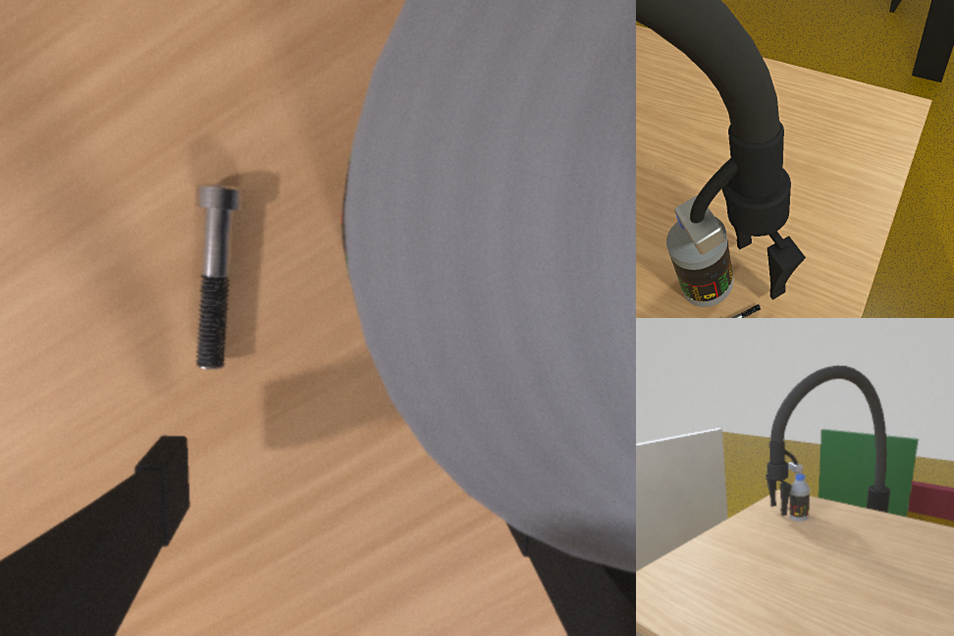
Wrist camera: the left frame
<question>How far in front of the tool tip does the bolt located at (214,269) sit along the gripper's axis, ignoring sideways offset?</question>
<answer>0.013 m</answer>
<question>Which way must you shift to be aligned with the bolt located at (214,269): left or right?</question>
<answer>left</answer>
